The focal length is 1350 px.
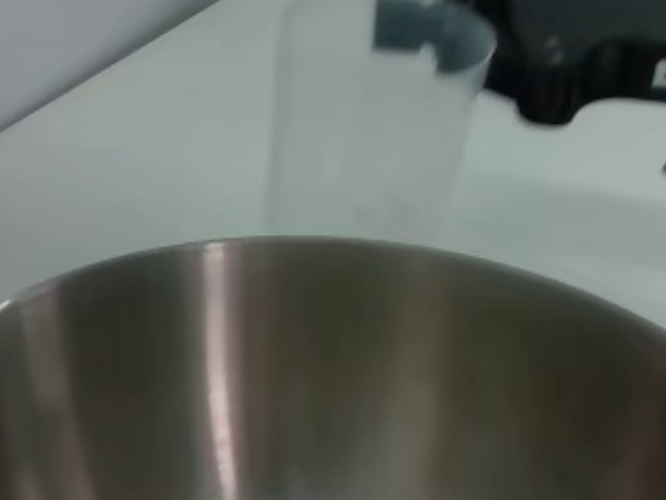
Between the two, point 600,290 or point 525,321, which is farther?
point 600,290

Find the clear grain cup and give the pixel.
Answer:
(374, 121)

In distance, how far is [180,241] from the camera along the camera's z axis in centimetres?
57.7

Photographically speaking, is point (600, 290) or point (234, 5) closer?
point (600, 290)

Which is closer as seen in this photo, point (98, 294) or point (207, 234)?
point (98, 294)

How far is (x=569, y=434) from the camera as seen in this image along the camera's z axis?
38.1 centimetres

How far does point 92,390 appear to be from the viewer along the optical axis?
373 mm

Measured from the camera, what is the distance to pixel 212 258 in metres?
0.394

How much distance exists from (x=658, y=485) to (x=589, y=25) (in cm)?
17.6

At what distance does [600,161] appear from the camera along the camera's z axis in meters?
0.674

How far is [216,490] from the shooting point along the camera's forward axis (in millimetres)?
399

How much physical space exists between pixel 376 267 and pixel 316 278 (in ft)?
0.059

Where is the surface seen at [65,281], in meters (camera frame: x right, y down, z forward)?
(-0.073, 0.009, 0.366)

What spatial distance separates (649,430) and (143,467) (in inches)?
5.50

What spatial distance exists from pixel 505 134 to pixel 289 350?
323 mm

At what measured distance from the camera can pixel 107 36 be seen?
75.4cm

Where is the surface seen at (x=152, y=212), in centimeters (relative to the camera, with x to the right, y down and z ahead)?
(-8.0, -1.7, 59.7)

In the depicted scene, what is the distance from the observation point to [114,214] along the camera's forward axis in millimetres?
593
